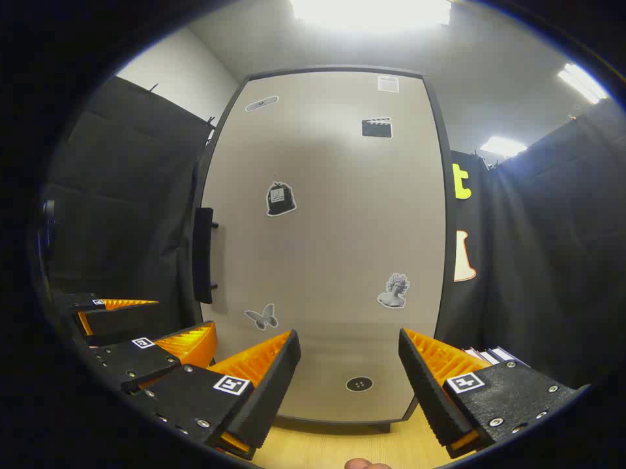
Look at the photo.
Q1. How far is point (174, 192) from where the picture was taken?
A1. 88.7cm

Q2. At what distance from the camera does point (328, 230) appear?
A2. 26.4cm

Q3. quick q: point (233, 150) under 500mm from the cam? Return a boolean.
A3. true

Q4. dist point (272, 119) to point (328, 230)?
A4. 23.2cm

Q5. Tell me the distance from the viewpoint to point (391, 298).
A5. 24.2cm

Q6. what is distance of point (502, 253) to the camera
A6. 64.7cm

